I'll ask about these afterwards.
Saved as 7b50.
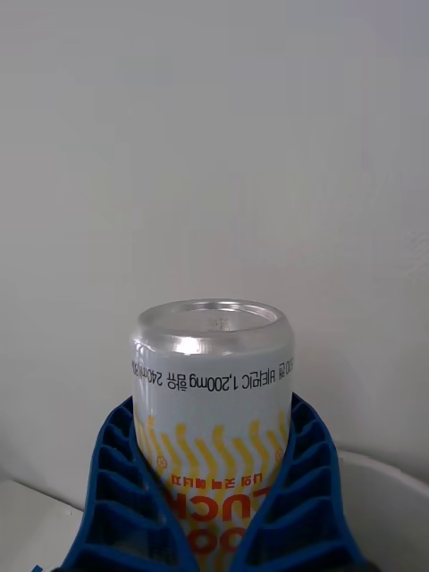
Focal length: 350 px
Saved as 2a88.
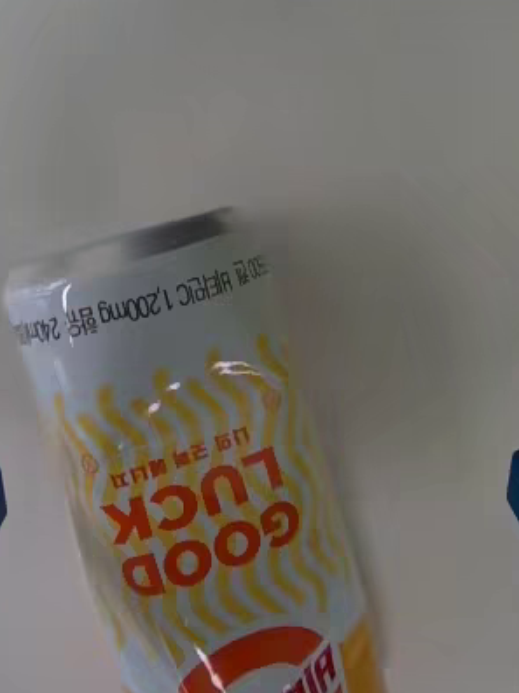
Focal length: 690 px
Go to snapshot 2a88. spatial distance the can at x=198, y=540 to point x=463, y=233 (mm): 97
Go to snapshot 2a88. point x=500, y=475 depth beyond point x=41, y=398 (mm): 52
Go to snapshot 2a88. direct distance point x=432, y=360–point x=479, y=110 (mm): 62
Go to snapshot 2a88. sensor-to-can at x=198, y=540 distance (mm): 125
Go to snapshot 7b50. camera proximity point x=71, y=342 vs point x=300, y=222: point x=300, y=222
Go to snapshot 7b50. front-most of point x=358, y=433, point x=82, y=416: point x=358, y=433
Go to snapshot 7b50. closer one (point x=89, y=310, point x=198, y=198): point x=198, y=198
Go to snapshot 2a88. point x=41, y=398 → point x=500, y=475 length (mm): 117
